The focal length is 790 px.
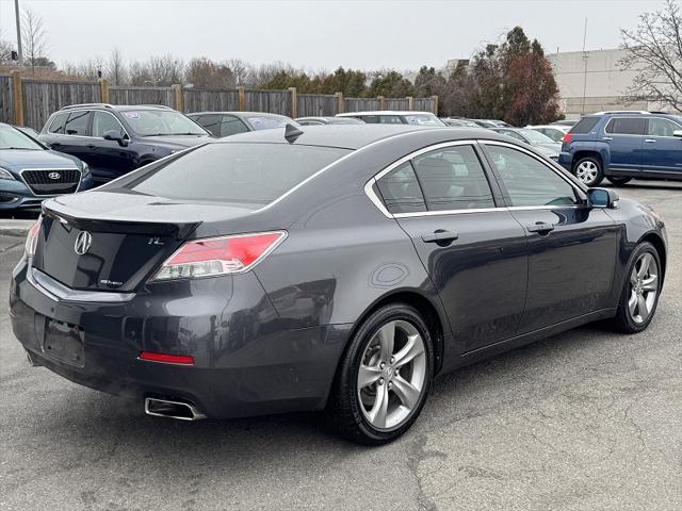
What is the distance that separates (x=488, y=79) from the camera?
141 feet

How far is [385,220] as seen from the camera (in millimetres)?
3861

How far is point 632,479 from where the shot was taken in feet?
11.4

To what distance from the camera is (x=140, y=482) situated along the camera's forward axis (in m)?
3.40

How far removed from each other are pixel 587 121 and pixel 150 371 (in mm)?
17048

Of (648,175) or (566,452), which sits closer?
(566,452)

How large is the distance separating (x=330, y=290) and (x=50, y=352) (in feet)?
4.30

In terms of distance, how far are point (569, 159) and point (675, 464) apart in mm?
15665

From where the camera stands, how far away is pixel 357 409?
3652 millimetres

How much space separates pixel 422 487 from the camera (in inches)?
133

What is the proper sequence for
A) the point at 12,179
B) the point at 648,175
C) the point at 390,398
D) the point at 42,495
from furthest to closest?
the point at 648,175
the point at 12,179
the point at 390,398
the point at 42,495

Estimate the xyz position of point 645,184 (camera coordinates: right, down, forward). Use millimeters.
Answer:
(7663, -1785, 19781)

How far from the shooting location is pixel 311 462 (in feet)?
11.9

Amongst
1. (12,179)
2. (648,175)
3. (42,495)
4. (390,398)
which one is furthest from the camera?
(648,175)

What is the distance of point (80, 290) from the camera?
3.48 meters

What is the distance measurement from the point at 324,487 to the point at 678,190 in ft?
54.9

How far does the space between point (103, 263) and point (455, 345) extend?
1.85 metres

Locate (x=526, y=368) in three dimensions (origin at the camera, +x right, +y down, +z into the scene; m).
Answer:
(1.18, 0.72, 4.99)

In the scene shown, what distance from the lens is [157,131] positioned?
12930mm

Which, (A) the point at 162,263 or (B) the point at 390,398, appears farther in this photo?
(B) the point at 390,398

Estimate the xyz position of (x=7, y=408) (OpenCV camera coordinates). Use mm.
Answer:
(-1799, 826, 4242)

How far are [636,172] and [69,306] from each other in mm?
16486

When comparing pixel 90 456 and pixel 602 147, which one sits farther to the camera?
pixel 602 147
